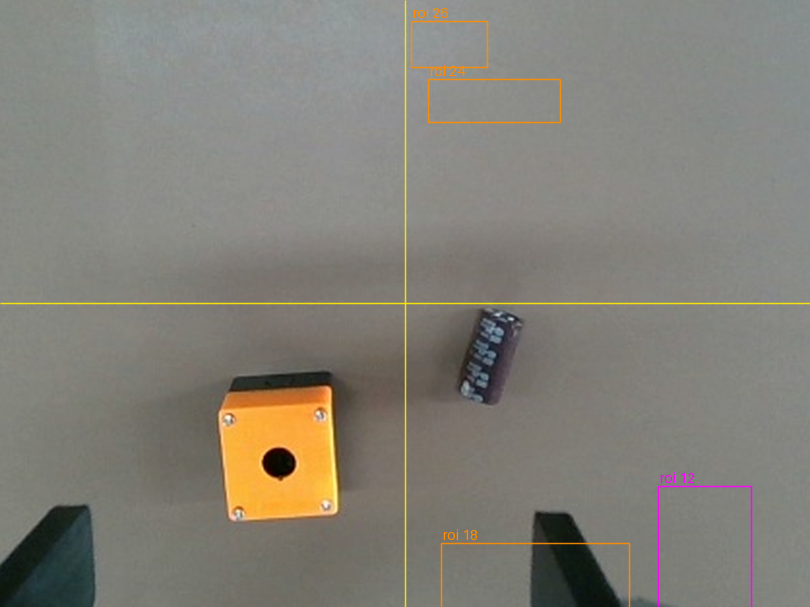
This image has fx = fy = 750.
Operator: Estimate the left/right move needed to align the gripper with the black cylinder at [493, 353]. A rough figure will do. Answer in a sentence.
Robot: The side-to-side move that centers the gripper on the black cylinder at [493, 353] is 10 centimetres right.
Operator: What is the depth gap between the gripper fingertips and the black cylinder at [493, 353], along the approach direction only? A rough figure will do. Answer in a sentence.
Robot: The approach depth from the fingertips to the black cylinder at [493, 353] is about 35 centimetres.
